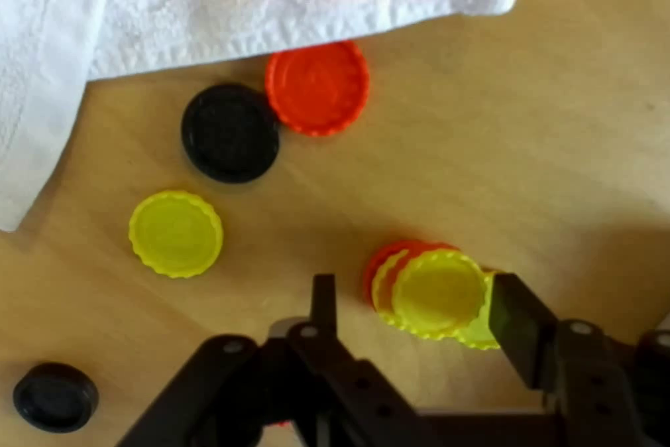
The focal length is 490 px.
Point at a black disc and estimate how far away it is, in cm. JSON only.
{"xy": [230, 123], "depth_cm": 15.4}
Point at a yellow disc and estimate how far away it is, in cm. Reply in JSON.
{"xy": [174, 224], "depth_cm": 16.9}
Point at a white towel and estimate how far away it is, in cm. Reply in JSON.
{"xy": [3, 58], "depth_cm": 14.1}
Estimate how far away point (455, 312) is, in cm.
16.4
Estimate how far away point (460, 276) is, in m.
0.160
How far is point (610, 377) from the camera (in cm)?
9.7
